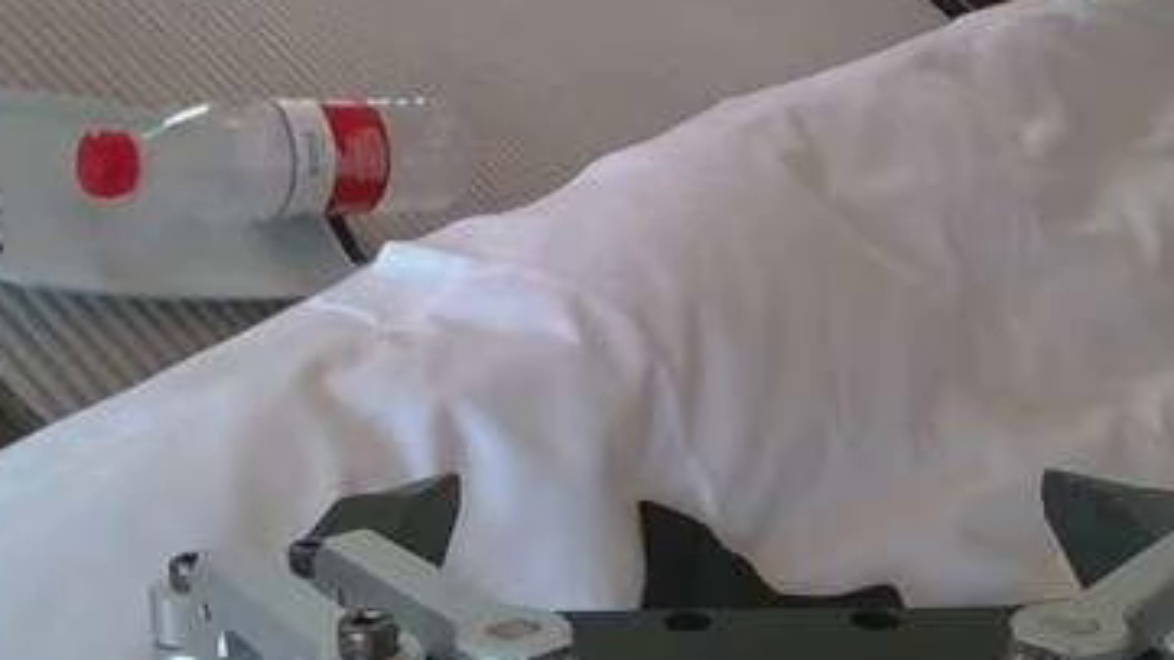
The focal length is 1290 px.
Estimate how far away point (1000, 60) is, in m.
0.947
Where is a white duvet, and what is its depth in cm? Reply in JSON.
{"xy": [928, 271], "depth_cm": 63.1}
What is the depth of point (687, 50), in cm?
115.8
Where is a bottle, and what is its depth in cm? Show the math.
Position in the image: (278, 157)
Opposite edges: (75, 171), (465, 149)
Apparent size = sqrt((465 - 75)^2 + (171 - 149)^2) = 391 px
Physical size: about 21.2 cm
Distance from the camera = focal length * physical size / apparent size = 1290 * 21.2 / 391 = 69.9 cm
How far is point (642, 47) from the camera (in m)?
1.108
